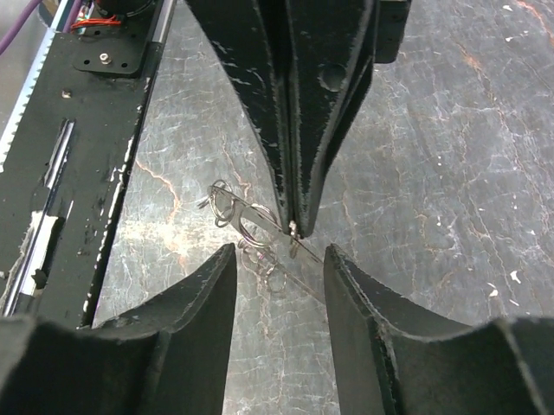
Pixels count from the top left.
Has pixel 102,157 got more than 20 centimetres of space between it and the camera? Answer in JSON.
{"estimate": true}
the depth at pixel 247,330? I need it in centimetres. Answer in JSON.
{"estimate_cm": 30}
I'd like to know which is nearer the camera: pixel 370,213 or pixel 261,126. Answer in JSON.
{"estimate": "pixel 261,126"}
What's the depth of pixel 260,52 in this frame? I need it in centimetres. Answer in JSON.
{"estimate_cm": 11}
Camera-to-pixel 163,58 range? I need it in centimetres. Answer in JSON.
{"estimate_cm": 40}
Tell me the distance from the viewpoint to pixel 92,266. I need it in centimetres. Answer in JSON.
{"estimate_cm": 32}
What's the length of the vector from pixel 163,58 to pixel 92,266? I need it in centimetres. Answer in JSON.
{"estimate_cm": 23}
